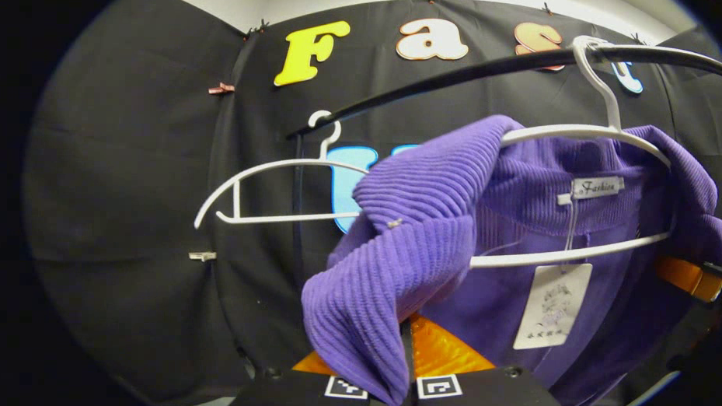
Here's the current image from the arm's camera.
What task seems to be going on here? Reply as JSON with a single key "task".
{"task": "hanging a purple garment on a hanger"}

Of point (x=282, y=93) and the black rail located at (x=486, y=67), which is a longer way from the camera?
Point (x=282, y=93).

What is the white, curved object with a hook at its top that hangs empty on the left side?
A clothes hanger

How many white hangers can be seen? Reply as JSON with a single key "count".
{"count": 2}

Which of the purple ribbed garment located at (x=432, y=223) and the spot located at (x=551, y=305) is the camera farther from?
The spot located at (x=551, y=305).

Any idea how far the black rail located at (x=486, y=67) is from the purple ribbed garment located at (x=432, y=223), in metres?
0.184m.

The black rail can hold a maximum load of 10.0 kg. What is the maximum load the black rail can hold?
10.0 kg

